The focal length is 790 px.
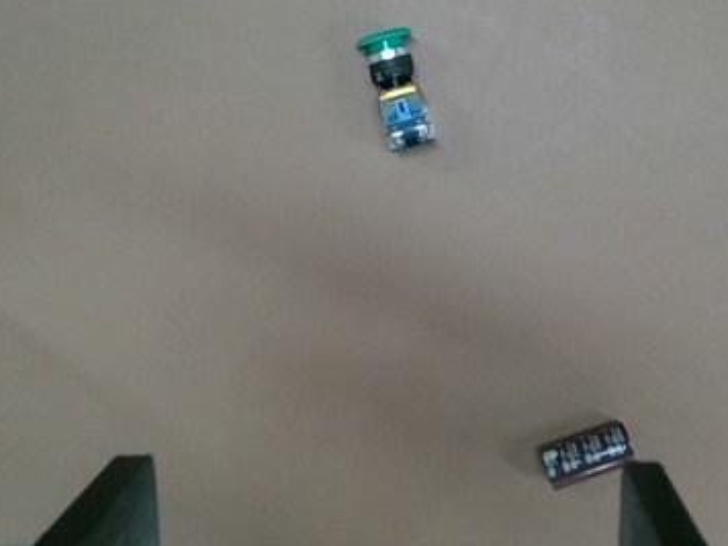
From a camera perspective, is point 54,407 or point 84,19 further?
point 54,407

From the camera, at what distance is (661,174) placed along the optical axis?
20.72 inches

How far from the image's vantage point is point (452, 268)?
21.93 inches

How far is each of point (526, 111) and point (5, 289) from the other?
395 mm

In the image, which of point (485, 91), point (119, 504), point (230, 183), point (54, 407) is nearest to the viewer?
point (119, 504)

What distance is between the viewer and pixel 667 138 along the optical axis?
52.1cm

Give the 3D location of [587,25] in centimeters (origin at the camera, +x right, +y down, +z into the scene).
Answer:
(15.3, -16.9, 51.5)

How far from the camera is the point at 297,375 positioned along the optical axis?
585 millimetres

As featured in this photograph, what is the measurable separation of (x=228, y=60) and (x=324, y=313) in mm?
190

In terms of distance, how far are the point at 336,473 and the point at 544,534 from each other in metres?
0.16

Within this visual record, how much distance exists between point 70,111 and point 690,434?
49.6 centimetres

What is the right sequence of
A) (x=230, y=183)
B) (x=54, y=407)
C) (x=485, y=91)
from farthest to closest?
(x=54, y=407), (x=230, y=183), (x=485, y=91)

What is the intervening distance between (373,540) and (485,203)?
0.853 feet

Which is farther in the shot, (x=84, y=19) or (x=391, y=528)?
(x=391, y=528)

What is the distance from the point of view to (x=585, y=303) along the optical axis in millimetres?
549

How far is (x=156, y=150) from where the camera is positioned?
1.867ft

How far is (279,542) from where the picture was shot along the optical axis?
60.9 cm

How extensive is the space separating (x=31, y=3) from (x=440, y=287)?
349 millimetres

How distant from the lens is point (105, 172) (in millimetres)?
577

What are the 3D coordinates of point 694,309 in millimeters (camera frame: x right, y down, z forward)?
(232, 26, 540)

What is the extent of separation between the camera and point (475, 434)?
57.6 centimetres

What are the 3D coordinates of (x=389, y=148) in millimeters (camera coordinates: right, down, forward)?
(18, -87, 547)

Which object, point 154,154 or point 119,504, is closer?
point 119,504
